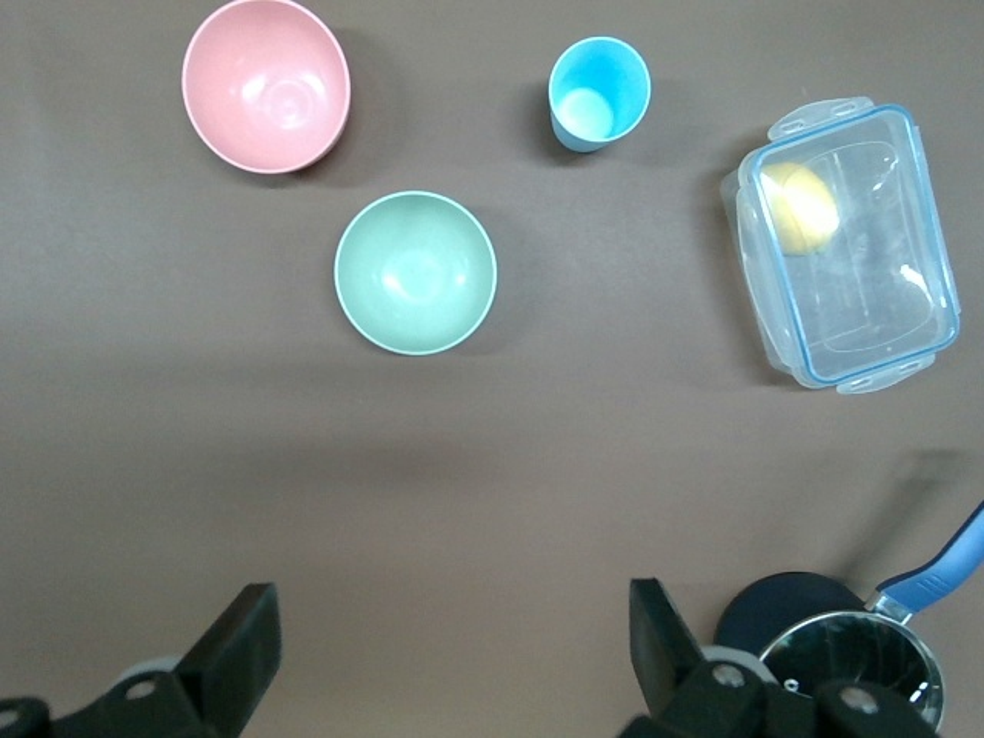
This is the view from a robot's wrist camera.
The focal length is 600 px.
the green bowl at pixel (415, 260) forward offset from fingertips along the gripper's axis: 39.2 cm.
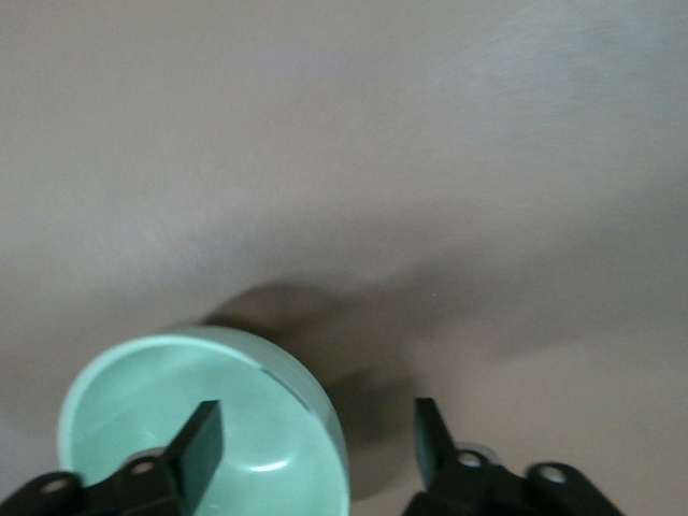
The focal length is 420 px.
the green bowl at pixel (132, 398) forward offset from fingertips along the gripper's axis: 2.8 cm.
